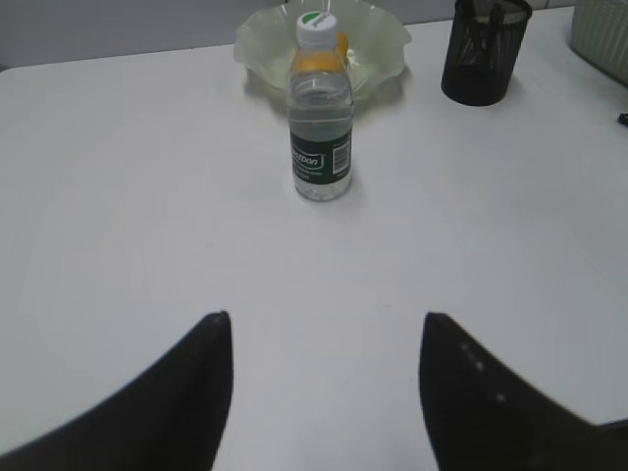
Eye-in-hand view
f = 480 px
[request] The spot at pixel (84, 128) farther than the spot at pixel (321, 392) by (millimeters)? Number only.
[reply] 211
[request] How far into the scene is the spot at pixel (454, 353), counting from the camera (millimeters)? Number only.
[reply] 95
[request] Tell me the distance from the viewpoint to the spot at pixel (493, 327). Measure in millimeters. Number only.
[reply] 384
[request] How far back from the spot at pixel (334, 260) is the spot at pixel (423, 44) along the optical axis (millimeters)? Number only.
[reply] 244
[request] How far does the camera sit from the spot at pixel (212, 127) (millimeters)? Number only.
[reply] 559
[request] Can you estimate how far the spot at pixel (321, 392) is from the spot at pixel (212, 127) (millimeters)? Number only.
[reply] 335
